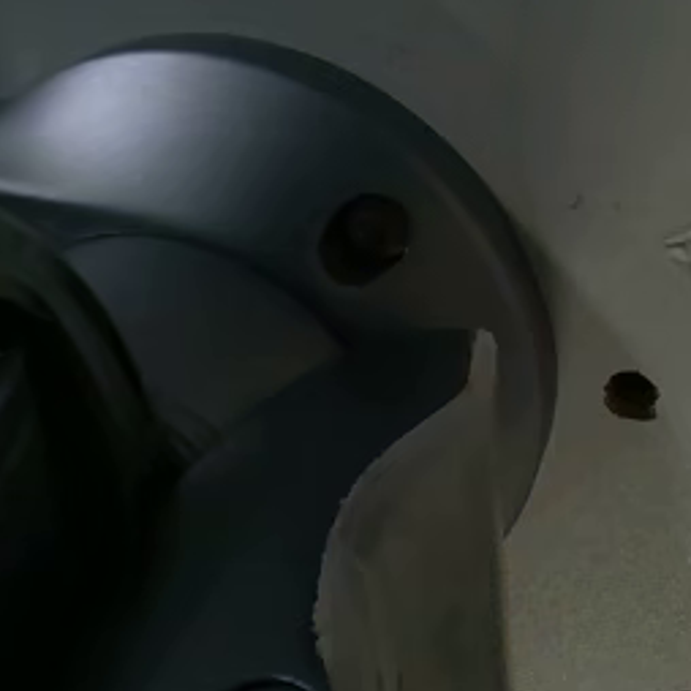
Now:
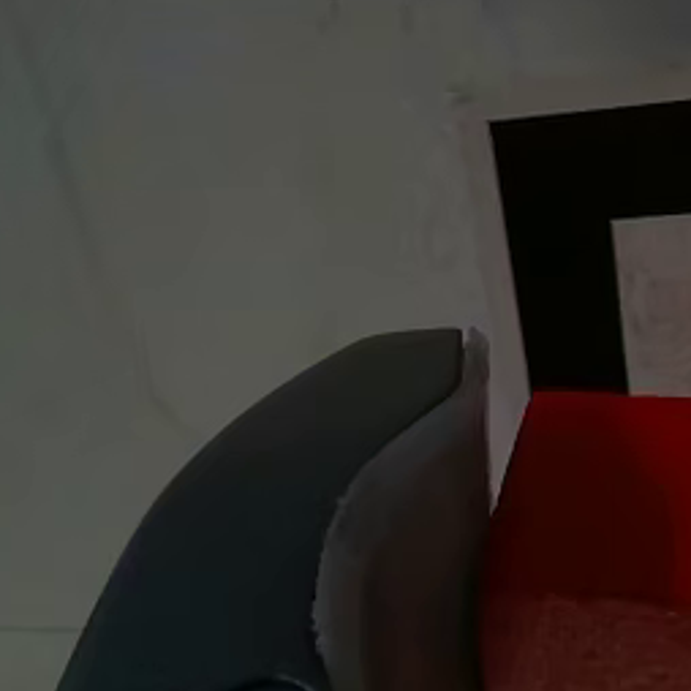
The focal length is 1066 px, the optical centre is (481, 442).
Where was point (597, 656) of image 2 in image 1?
out of view
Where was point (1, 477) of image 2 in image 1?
out of view
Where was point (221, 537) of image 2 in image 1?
on the gripper
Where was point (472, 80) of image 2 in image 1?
out of view
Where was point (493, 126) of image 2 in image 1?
out of view
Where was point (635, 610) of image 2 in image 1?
out of view
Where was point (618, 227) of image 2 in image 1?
out of view
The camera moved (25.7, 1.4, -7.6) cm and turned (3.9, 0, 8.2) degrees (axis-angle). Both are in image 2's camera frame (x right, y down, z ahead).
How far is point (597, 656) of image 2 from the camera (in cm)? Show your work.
In image 1: out of view, so can't triangulate
Depth: about 11.2 cm
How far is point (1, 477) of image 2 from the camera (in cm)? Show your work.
In image 1: out of view, so can't triangulate
Depth: about 23.5 cm
